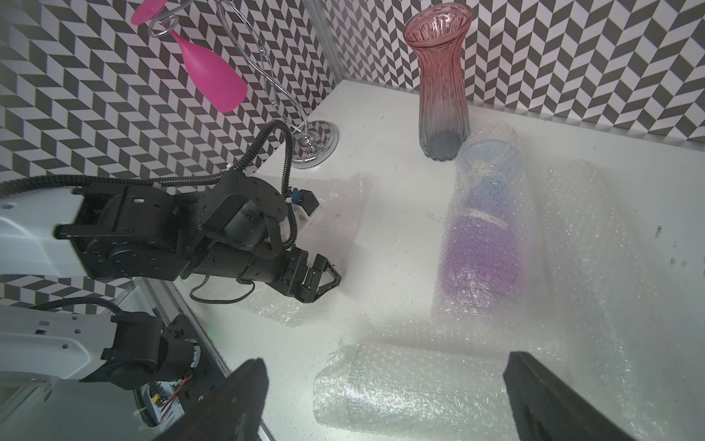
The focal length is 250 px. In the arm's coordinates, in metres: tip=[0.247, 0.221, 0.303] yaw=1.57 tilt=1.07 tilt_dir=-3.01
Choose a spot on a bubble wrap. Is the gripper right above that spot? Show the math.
Bubble wrap: pixel (387, 389)
Where the gripper would land: (412, 392)
Gap right in the picture ≈ -0.025 m
Gap up in the picture ≈ 0.002 m
Picture right, in the arm's axes = (cos(yaw), sin(yaw)) = (cos(1.57), sin(1.57)) = (0.001, 1.000)
Picture up, in the arm's axes = (-sin(yaw), cos(yaw)) = (-1.000, 0.001)
Move = gap right × picture right + gap up × picture up = -0.025 × (0.001, 1.000) + 0.002 × (-1.000, 0.001) = (-0.002, -0.025) m
Goal = tip + move = (0.247, 0.221) + (-0.002, -0.025) = (0.245, 0.196) m
Length of the move = √((-0.002)² + (-0.025)²) = 0.025 m
Lined up (within 0.02 m)? 0.025 ≥ 0.02, so no
